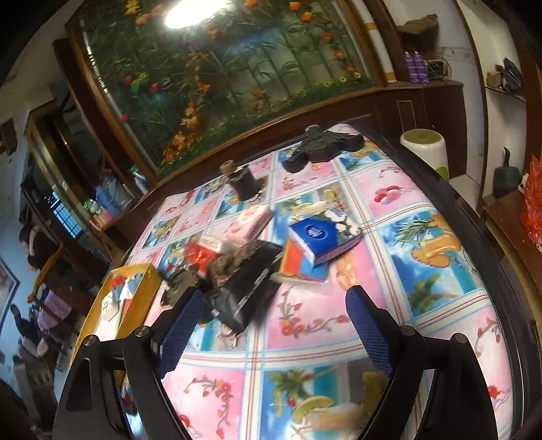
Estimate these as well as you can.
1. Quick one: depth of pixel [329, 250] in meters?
0.242
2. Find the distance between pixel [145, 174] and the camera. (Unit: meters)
1.422
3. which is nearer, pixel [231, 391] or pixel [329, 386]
pixel [329, 386]
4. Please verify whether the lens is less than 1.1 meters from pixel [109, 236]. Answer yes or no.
No.
